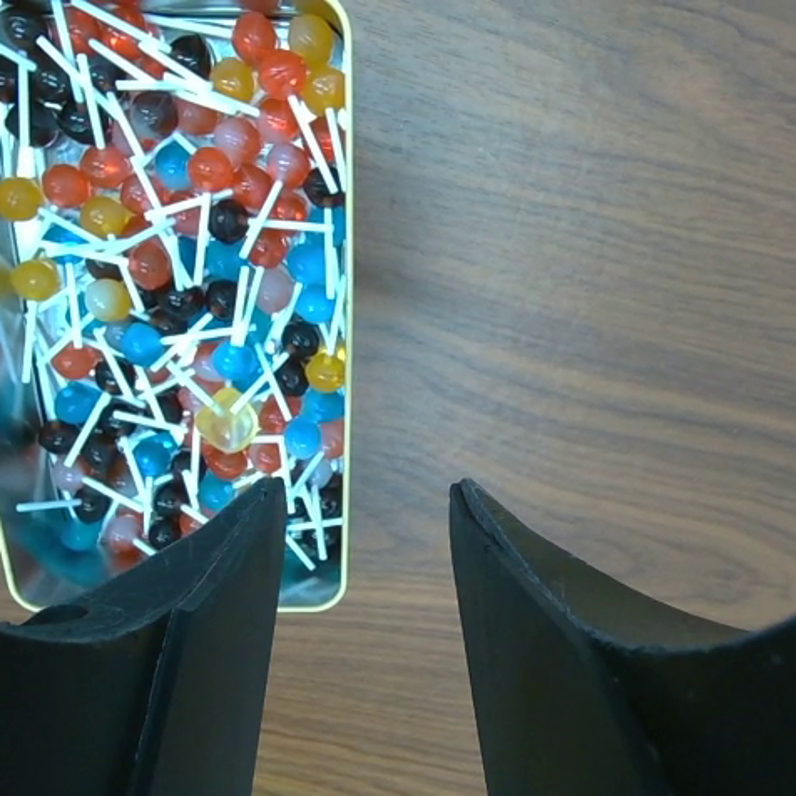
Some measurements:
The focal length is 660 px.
The gold tin seen at column 345, row 335, left or right of the fingertips, and how much (millimetres)? Roughly is fine. Positive means right.

-8

how far forward along the approach axis is the gold tin seen at column 345, row 335 relative to the finger tips
(in millimetres) Roughly is fine.

86

